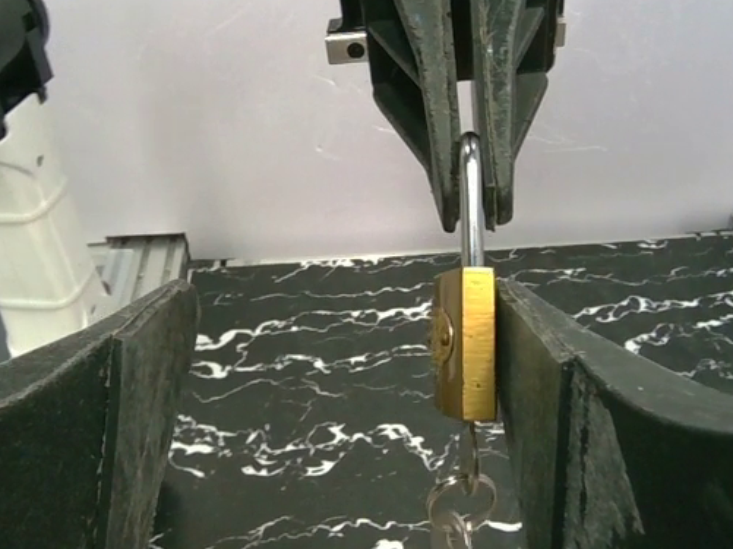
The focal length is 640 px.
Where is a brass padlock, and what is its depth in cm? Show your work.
Pixel: (464, 303)
Endpoints: (463, 267), (463, 419)
Apparent size = 419 - 267 = 152 px
Actual size ≈ 3.0 cm
Distance from the camera = focal length · actual size / apparent size = 640 · 3.0 / 152 = 12.6 cm
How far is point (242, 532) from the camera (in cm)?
49.5
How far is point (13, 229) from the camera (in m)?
0.366
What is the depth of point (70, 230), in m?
0.397
